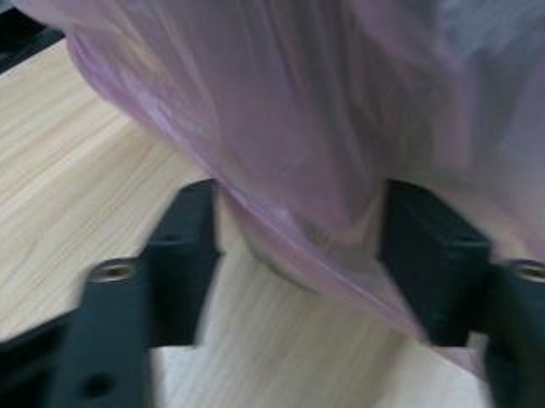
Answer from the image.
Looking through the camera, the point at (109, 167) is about 0.282 meters away.
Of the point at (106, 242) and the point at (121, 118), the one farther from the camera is the point at (121, 118).
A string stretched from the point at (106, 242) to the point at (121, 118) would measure 0.133 meters.
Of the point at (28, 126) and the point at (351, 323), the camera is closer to the point at (351, 323).
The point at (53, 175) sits 0.283 meters from the camera.
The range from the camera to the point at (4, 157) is 0.305 meters.
